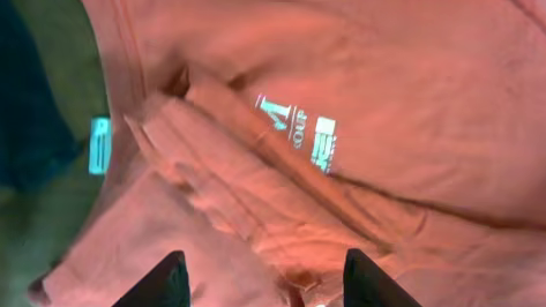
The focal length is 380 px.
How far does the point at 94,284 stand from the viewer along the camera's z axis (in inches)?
8.64

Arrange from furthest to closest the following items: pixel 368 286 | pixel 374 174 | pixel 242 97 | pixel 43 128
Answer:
pixel 374 174 > pixel 242 97 > pixel 43 128 > pixel 368 286

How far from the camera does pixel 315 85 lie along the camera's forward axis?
277mm

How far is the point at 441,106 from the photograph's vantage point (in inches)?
12.55

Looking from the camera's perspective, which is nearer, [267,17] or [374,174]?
[267,17]

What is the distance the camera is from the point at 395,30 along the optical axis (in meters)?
0.299

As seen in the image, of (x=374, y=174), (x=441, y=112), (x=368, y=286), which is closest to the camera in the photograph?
(x=368, y=286)

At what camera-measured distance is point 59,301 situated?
211 mm

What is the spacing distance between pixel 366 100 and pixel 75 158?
0.209 metres

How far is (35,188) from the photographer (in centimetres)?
21.5

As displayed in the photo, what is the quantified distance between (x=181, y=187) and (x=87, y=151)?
0.061 m

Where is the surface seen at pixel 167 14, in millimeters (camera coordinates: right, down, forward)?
(-68, -90, 238)

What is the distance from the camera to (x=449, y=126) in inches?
12.72

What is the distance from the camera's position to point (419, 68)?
0.309 metres

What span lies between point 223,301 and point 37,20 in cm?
20.7

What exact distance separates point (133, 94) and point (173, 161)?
5.0cm

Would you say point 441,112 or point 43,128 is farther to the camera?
point 441,112

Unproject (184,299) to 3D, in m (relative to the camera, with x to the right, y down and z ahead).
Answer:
(-0.021, 0.035, 0.091)

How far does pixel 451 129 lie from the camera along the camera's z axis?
32.4 cm

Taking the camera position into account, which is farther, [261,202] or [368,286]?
[261,202]

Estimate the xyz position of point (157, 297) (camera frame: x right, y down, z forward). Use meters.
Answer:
(-0.022, 0.027, 0.071)

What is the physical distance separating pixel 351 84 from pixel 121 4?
171 millimetres
